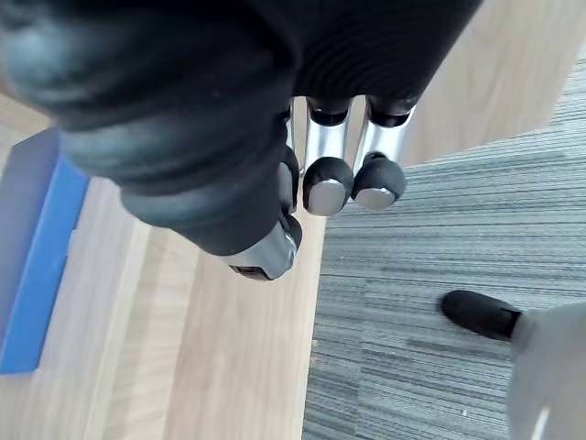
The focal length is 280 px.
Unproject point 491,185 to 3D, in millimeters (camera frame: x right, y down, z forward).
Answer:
(417, -90, 557)

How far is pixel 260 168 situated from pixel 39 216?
37.2 cm

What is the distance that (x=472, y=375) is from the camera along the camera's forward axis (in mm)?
492

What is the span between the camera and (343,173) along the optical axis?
117mm

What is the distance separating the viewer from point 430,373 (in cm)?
52.3

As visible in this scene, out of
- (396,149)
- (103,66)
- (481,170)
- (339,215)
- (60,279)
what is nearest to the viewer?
(103,66)

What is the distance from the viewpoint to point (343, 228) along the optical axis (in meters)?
0.69

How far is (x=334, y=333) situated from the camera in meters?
0.63

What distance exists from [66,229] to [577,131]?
859mm

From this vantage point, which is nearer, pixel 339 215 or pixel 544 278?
pixel 544 278

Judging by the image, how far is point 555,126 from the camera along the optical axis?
52.8 centimetres

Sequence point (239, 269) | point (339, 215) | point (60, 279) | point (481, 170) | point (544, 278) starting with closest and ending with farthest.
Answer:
point (239, 269)
point (60, 279)
point (544, 278)
point (481, 170)
point (339, 215)

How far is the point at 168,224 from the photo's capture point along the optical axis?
6.2 cm

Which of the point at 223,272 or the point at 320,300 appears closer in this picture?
the point at 320,300

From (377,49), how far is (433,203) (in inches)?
24.40

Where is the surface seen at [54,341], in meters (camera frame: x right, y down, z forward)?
(-0.268, 0.129, 0.316)

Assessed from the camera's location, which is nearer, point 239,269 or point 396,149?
point 239,269

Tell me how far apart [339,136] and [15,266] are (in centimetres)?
39.4

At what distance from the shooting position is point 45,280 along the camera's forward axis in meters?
0.32

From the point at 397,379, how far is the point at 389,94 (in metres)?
0.60

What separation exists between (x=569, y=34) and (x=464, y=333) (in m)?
0.47

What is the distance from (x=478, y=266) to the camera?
53.2cm

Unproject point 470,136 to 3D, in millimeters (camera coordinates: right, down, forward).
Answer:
(336, -171, 501)
